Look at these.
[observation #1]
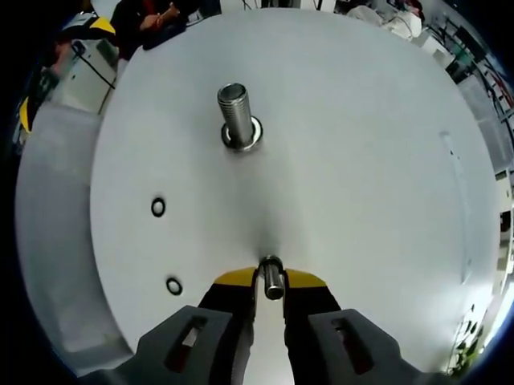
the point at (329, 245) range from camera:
13 cm.
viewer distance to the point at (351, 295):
12 cm.
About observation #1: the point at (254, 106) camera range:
16 cm.
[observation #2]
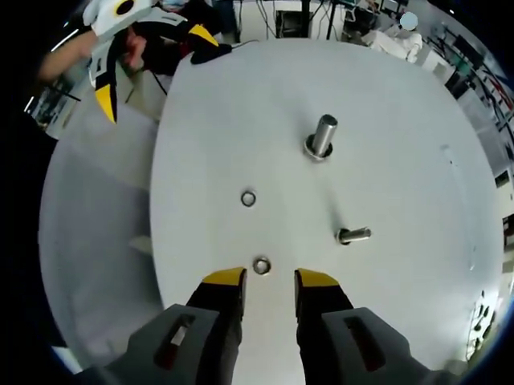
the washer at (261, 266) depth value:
17 cm.
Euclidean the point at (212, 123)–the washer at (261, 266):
21 cm.
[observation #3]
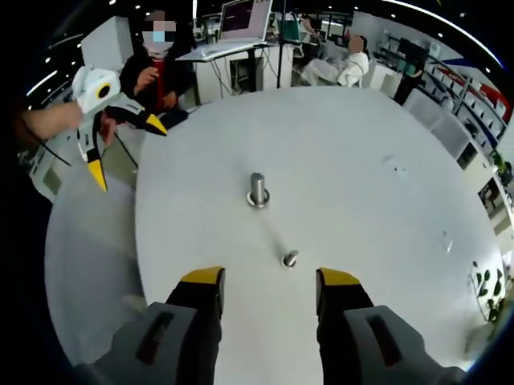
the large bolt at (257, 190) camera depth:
24 cm.
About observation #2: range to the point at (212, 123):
24 cm.
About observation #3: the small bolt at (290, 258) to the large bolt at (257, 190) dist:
10 cm.
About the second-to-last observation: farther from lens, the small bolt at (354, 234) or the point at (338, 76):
The point at (338, 76).
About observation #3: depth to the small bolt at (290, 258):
20 cm.
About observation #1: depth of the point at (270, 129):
15 cm.
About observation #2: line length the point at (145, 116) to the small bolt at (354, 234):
39 cm.
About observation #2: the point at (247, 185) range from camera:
20 cm.
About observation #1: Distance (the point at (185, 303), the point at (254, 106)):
20 cm.
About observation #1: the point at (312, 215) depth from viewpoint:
14 cm.
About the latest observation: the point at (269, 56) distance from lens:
133 cm.
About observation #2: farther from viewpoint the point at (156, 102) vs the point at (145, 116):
The point at (156, 102).
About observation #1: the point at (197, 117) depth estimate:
16 cm.
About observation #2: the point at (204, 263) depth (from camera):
18 cm.
